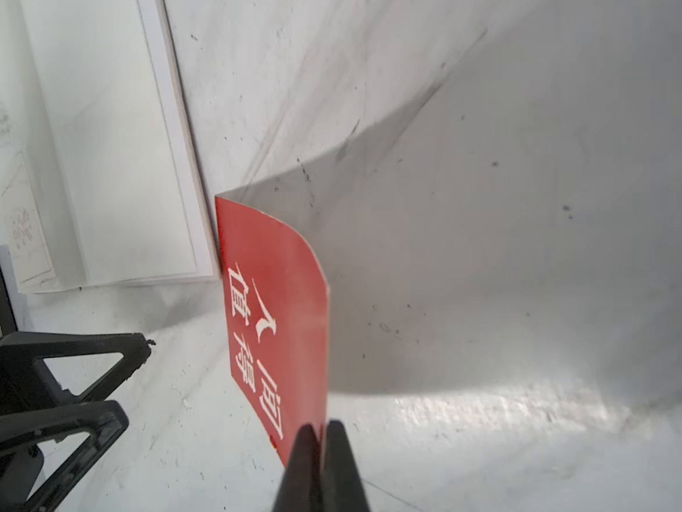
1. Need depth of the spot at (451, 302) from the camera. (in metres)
I'd say 0.127 metres.
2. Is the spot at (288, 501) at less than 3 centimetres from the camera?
no
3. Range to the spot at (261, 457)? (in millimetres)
It's roughly 215 millimetres from the lens.
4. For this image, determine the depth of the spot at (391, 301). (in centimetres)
The spot at (391, 301) sits about 14.1 centimetres away.
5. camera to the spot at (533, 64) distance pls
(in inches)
It's 3.9 inches away.
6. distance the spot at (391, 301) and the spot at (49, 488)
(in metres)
Approximately 0.174 metres.
